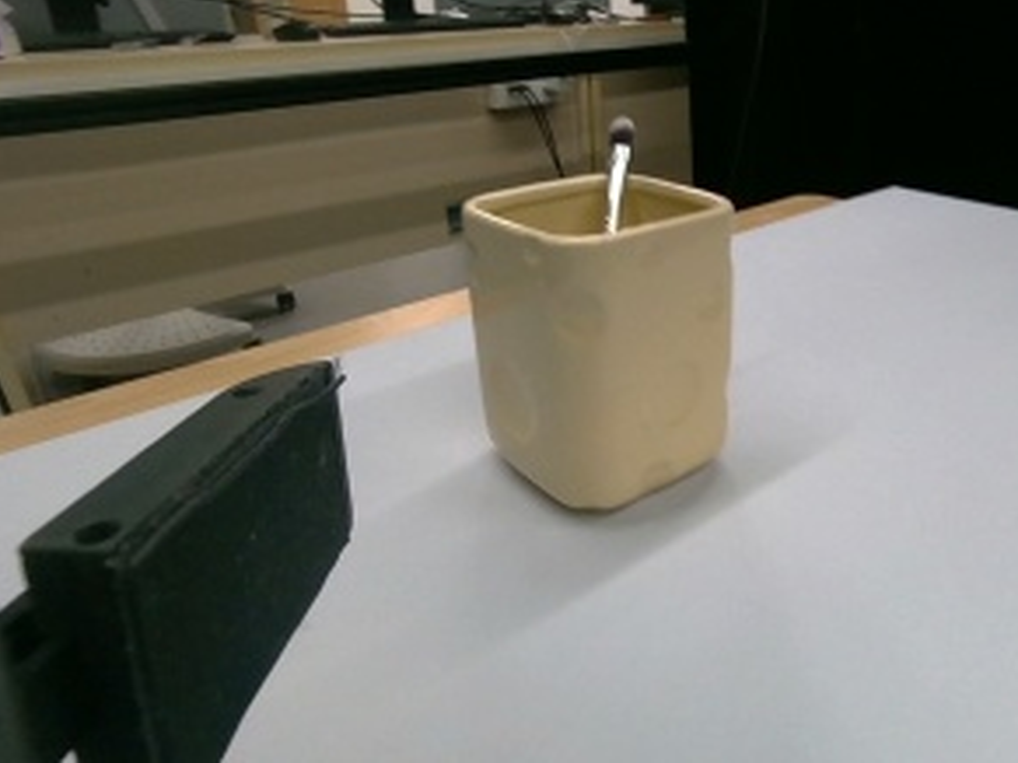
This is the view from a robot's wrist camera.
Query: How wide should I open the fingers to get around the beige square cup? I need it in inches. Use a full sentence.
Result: To fit around the beige square cup, the fingers should spread 4 inches.
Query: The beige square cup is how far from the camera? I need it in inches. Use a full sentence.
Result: From the lens, the beige square cup is about 10 inches away.
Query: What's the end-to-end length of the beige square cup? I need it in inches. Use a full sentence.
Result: Along its longest axis, the beige square cup measures 5 inches.
